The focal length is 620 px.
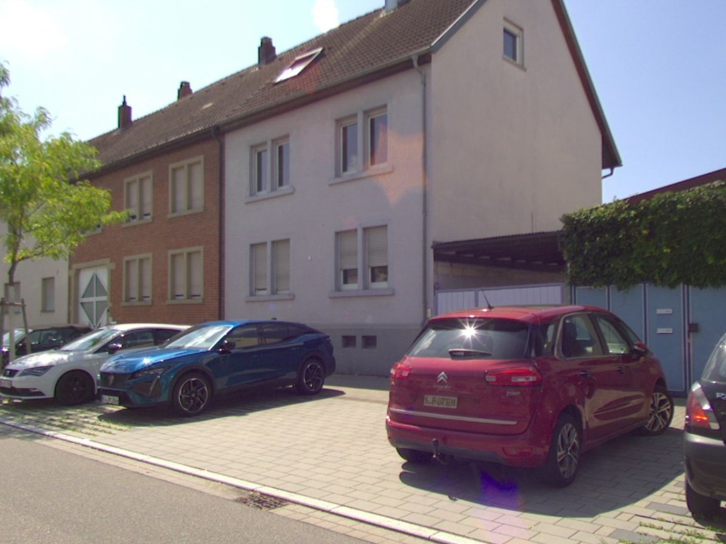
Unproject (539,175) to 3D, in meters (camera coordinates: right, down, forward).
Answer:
(5.01, -2.66, 17.82)

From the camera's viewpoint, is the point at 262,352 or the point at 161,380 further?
the point at 262,352

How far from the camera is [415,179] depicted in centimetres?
1462

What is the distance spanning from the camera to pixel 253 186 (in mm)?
18922

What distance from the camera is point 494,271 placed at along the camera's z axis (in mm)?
15894

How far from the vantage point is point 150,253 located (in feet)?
73.5

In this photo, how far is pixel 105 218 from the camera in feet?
45.2

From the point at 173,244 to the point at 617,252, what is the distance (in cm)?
1499

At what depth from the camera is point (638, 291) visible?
11189mm

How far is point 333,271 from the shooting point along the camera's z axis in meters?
16.3

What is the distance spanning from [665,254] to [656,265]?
246 mm

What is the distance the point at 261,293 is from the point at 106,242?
9.47 m

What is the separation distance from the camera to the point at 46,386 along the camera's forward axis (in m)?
11.0

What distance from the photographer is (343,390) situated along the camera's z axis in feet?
41.6

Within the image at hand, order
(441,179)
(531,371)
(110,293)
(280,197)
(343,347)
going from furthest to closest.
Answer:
(110,293), (280,197), (343,347), (441,179), (531,371)

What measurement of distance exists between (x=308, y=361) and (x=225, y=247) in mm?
8409

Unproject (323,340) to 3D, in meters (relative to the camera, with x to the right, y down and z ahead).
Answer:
(-0.78, 1.33, 12.39)

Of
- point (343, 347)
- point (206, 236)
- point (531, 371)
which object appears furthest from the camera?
point (206, 236)

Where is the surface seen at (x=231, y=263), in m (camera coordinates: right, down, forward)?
(-3.99, -0.24, 19.15)

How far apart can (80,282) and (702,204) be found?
78.5 ft

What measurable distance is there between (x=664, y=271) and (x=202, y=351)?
802 centimetres

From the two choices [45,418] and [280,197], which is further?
[280,197]

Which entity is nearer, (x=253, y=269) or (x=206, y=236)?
(x=253, y=269)
